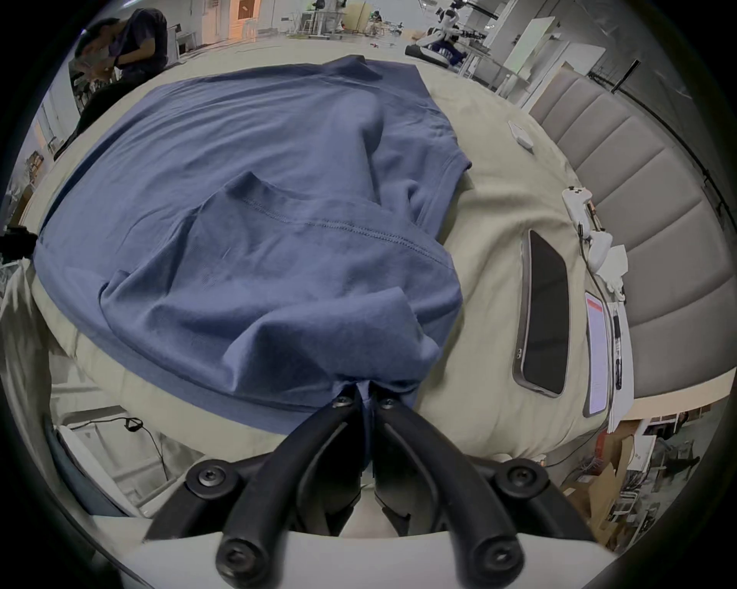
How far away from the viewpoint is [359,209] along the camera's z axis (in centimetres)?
12.1

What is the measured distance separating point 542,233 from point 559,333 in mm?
128

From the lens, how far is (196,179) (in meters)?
0.127

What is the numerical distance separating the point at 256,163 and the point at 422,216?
0.139 m

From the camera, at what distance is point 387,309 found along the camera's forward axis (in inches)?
3.52

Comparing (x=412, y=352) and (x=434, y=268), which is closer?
(x=412, y=352)

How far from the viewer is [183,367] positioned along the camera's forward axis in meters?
0.090

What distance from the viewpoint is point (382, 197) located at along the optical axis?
0.150m

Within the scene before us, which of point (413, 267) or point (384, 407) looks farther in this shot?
point (413, 267)

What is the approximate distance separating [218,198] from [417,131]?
20.9 cm

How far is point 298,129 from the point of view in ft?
0.542

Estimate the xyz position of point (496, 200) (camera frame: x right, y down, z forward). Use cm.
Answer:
(13.8, -10.2, 19.6)

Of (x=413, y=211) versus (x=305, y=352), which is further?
(x=413, y=211)

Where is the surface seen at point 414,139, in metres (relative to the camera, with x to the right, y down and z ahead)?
(0.046, -0.158, 0.182)

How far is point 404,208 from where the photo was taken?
0.146 m

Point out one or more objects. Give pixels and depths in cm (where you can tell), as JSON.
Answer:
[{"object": "pen", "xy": [618, 351]}, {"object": "white game controller", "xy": [578, 203]}, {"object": "sleeve", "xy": [279, 254], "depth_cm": 11.5}, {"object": "grey padded headboard", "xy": [657, 208]}, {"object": "dark smartphone", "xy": [543, 314], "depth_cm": 15.4}]

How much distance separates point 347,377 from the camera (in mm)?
100

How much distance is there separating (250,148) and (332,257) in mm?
145
